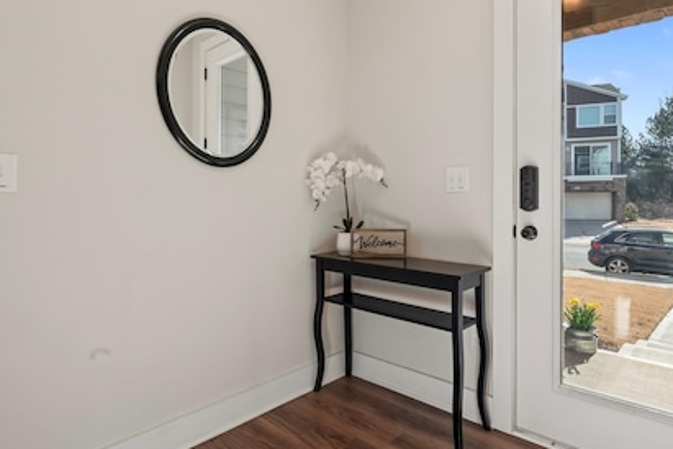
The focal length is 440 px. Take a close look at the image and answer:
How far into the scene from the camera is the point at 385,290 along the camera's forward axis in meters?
2.43

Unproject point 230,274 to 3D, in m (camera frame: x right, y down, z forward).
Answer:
(-0.48, 0.22, 2.07)

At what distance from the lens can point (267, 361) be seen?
224 centimetres

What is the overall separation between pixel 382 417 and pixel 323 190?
114 cm

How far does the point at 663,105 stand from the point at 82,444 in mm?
2421

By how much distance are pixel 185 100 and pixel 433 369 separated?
67.7 inches

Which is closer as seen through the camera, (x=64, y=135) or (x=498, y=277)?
(x=64, y=135)

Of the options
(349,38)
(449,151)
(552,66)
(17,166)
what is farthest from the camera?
(349,38)

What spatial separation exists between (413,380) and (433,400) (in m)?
0.13

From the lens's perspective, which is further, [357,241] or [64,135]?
[357,241]

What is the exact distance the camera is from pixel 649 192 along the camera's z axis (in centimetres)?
157

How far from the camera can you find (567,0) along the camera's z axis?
5.62 feet

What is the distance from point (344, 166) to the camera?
90.6 inches

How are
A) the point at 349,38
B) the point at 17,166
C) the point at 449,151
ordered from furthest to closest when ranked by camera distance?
the point at 349,38 > the point at 449,151 > the point at 17,166

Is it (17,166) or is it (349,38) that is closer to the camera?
(17,166)

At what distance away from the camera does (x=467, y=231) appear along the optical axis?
207 cm

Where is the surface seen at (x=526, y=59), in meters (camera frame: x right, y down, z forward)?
(0.81, -0.70, 1.81)

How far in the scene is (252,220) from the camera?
2138mm

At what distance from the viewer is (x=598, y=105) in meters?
1.67

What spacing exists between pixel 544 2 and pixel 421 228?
1148 mm

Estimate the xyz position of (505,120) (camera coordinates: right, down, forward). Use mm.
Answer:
(741, -457, 1874)

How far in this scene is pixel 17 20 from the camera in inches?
56.7

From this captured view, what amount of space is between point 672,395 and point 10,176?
238cm
